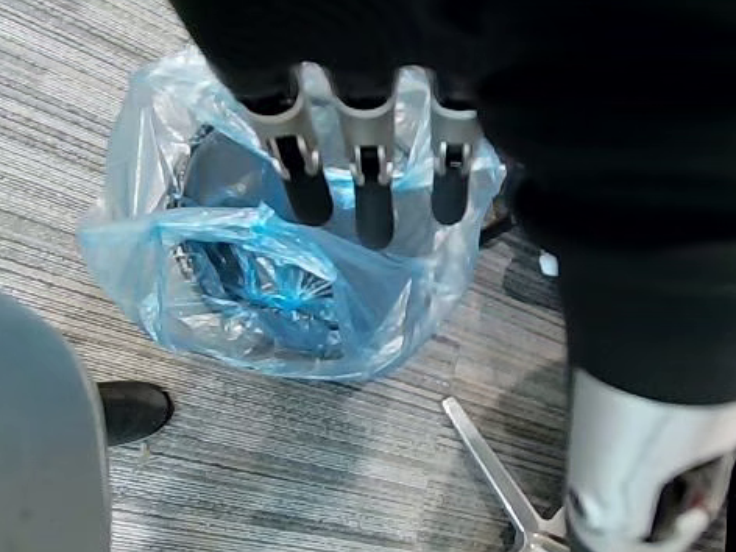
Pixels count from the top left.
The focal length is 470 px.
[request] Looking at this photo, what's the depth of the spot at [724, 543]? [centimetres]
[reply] 71.1
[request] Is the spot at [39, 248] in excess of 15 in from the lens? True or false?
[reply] true
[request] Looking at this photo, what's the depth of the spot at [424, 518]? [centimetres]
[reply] 60.3
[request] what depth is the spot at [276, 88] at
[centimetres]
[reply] 10.9
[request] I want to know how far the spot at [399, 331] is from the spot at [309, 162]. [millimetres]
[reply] 196
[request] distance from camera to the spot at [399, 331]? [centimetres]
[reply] 33.7
